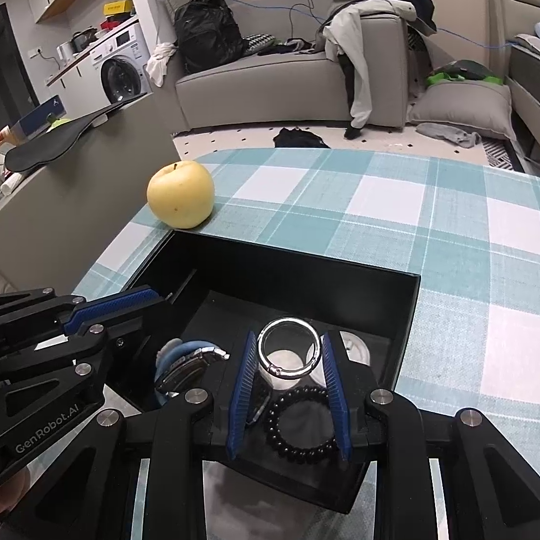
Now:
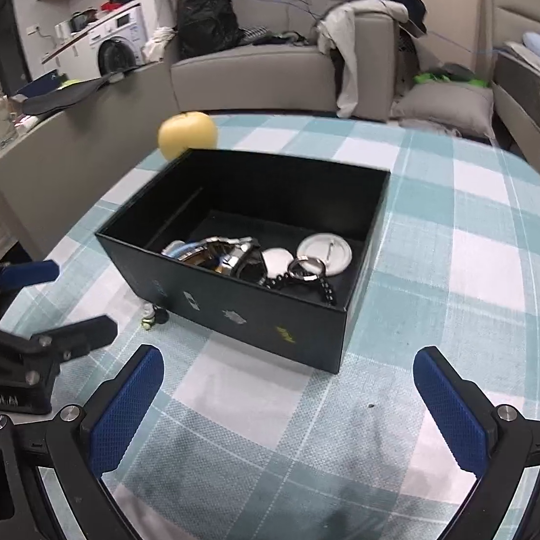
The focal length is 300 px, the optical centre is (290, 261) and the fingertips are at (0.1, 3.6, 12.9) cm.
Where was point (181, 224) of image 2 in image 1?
[177, 314]
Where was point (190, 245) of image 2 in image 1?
[187, 345]
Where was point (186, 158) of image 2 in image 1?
[174, 241]
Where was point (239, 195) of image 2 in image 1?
[237, 282]
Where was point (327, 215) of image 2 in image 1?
[344, 306]
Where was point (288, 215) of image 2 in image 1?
[298, 303]
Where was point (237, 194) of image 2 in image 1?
[235, 280]
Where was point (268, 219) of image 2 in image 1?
[275, 307]
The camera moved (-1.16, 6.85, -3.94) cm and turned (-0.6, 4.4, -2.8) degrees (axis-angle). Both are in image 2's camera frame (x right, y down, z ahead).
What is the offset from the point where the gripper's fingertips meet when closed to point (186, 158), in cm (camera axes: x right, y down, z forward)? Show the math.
Match in image 1: (174, 241)
Lens distortion: too large to triangulate
Depth ~ 23.6 cm
Right of the camera ~ -8.9 cm
Down from the camera ~ -8.8 cm
Offset = (right, down, depth) - fingertips = (-8.9, -8.8, 23.6) - (0.1, 3.6, 12.9) = (-9.0, -12.4, 10.7) cm
Would closing now pinch that exact spot? no
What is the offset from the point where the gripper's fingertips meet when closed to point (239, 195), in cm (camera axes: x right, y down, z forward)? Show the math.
Match in image 1: (237, 282)
Lens distortion: small
Without the rotation = (237, 282) rotated by (0.6, -4.4, 2.8) degrees = (212, 276)
Parallax in y = 276 - 195 = 81 px
Pixels from centre = 276 - 261 = 15 px
Depth = (focal length * move down - pixels from centre * move ahead) / parallax = (300 * 6.85 - 15 * (-3.94)) / 81 = (2055 - (-59.1)) / 81 = 2114.1 / 81 = 26.1 cm
Right of the camera ~ -4.6 cm
Down from the camera ~ -5.9 cm
Offset = (right, down, depth) - fingertips = (-4.6, -5.9, 26.1) - (0.1, 3.6, 12.9) = (-4.7, -9.5, 13.2) cm
Would closing now pinch that exact spot? no
